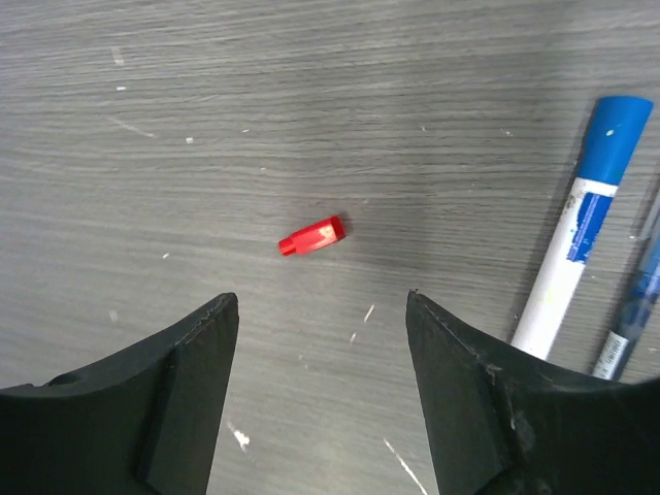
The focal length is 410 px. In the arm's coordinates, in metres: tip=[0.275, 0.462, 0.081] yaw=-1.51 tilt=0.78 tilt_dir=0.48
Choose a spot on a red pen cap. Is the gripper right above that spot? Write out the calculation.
Red pen cap: at (322, 234)
Where the gripper would land: (365, 267)
Gap right in the image ~ -0.019 m
Gap up in the image ~ 0.018 m
Image right, in the arm's axes = (cos(yaw), sin(yaw)) = (cos(-1.51), sin(-1.51)) = (0.061, -0.998)
Image up, in the arm's axes = (-sin(yaw), cos(yaw)) = (0.998, 0.061)
Move = gap right * image right + gap up * image up = -0.019 * (0.061, -0.998) + 0.018 * (0.998, 0.061) = (0.017, 0.020) m
New position = tip + move = (0.275, 0.462) + (0.017, 0.020) = (0.292, 0.482) m
Distance to move = sqrt(0.017**2 + 0.020**2) = 0.026 m
Lined up (within 0.02 m)? 0.026 >= 0.02, so no
